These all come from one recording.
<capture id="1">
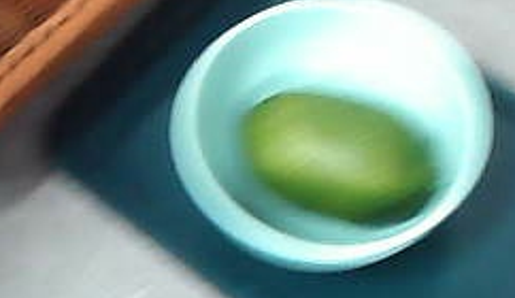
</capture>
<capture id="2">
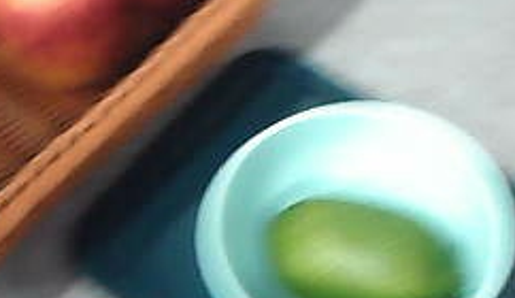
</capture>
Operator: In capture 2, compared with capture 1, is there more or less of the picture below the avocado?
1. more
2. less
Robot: 2. less
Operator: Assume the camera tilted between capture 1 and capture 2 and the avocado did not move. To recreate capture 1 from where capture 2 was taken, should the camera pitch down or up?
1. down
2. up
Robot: 1. down
